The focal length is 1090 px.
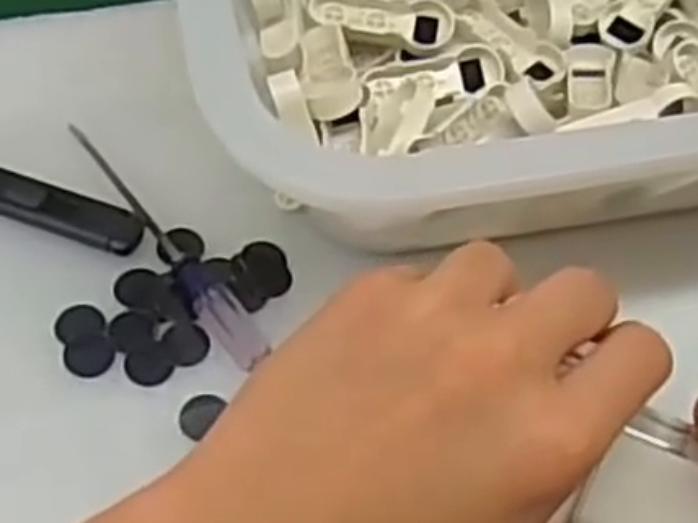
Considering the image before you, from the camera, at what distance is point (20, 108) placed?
38.9cm

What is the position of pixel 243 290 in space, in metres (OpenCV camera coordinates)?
(-0.034, 0.009, 0.352)

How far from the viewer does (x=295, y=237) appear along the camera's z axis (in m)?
0.370

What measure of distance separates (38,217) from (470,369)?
0.176m

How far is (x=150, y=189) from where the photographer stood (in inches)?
14.70

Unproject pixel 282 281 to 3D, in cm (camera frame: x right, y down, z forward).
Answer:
(-2.1, 0.6, 35.8)

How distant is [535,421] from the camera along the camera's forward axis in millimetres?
238

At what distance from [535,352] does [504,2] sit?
187 millimetres

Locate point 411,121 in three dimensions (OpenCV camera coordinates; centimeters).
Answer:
(2.0, -4.4, 34.4)

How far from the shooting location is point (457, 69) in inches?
15.01

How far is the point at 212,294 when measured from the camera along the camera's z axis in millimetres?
347

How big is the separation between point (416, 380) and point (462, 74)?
0.168m

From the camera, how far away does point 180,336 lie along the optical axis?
1.132 feet

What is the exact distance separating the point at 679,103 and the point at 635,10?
6.9 centimetres

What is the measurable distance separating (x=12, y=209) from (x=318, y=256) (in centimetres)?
10.0

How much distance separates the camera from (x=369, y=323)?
255 mm

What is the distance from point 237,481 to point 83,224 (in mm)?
141

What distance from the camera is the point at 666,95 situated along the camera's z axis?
0.332 metres
